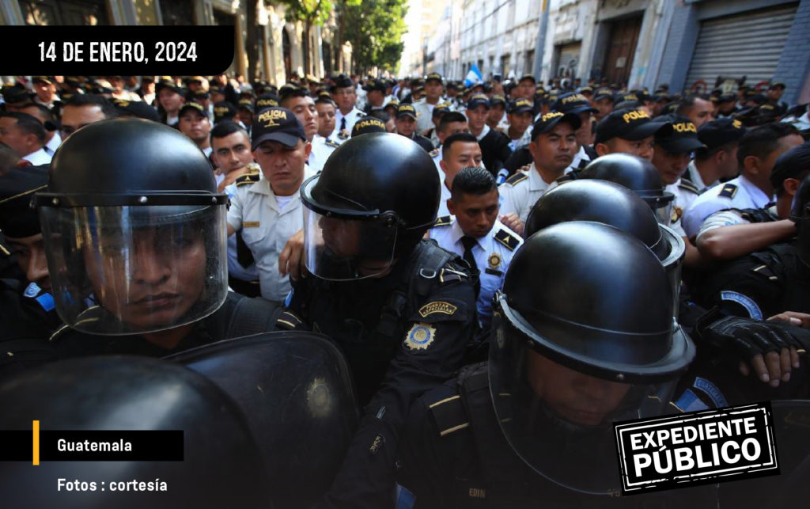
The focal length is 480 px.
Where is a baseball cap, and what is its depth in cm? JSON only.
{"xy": [630, 126], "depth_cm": 157.2}
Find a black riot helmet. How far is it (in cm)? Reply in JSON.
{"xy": [581, 350], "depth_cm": 55.4}
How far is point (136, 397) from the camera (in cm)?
37.5
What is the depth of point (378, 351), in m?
0.883
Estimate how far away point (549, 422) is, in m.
0.612
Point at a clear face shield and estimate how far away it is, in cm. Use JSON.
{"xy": [564, 405], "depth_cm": 59.6}
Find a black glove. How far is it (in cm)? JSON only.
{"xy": [743, 335], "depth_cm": 77.1}
